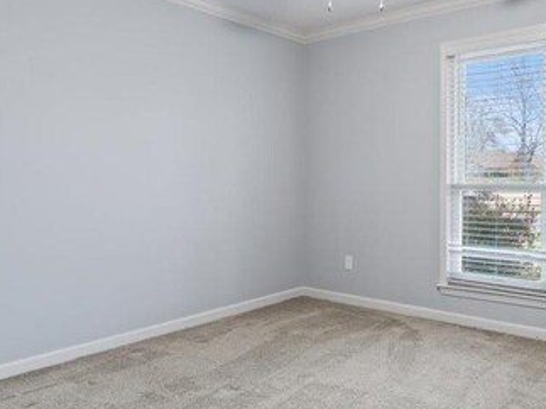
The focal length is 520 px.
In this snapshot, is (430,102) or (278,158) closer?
(430,102)

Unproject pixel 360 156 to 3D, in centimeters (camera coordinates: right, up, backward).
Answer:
(78, 42, -452)

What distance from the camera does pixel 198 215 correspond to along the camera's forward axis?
4236mm

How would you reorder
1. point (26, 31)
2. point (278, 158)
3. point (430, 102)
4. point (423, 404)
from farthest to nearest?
point (278, 158), point (430, 102), point (26, 31), point (423, 404)

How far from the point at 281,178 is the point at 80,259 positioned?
6.00 ft

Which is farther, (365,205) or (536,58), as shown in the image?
(365,205)

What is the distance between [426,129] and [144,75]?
84.1 inches

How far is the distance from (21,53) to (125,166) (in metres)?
0.92

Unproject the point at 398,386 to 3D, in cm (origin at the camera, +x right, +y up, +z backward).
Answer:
(69, -99, -285)

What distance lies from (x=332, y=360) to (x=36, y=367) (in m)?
1.72

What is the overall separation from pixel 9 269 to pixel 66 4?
163cm

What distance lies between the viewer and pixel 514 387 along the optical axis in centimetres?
270

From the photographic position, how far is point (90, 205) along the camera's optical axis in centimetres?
366

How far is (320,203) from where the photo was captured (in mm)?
4895

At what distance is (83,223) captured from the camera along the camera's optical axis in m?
3.63

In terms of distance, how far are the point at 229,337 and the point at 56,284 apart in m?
1.14

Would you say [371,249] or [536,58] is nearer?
[536,58]

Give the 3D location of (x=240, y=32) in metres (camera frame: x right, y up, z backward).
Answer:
(-0.25, 1.45, -4.44)

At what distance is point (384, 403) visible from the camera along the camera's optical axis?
8.73 ft

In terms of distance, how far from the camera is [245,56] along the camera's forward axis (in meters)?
4.49

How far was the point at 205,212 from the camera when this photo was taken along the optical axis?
14.0 feet

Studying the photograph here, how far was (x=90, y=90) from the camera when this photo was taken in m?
3.62

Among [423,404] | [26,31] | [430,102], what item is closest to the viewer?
[423,404]
